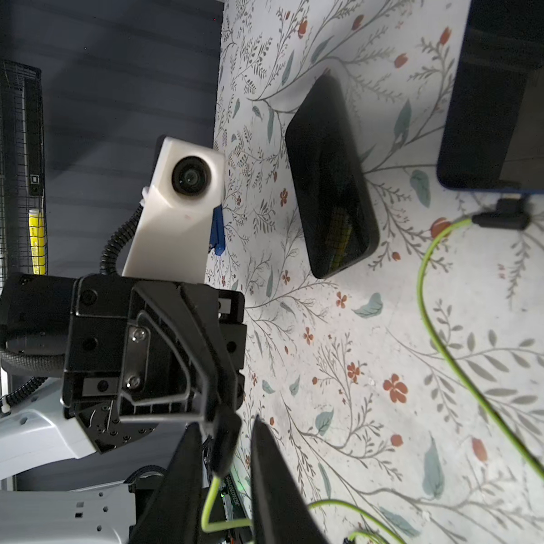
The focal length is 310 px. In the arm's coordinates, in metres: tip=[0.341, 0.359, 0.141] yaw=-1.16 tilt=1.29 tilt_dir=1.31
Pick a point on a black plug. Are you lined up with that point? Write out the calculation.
Black plug: at (224, 445)
Spot straight below the gripper: (231, 441)
Error right in the image: about 0.001 m
Error up in the image: about -0.001 m
Image right, in the arm's axes = (cos(yaw), sin(yaw)) = (cos(-1.16), sin(-1.16)) = (0.399, -0.917)
Image up, in the arm's axes = (-sin(yaw), cos(yaw)) = (0.917, 0.399)
Move = error right * image right + error up * image up = 0.001 * (0.399, -0.917) + (-0.001) * (0.917, 0.399) = (-0.001, -0.001) m
New position = tip + move = (0.341, 0.359) + (-0.001, -0.001) = (0.340, 0.358) m
Distance to move = sqrt((-0.001)^2 + (-0.001)^2) = 0.001 m
Lined up (within 0.02 m)? 0.001 < 0.02, so yes
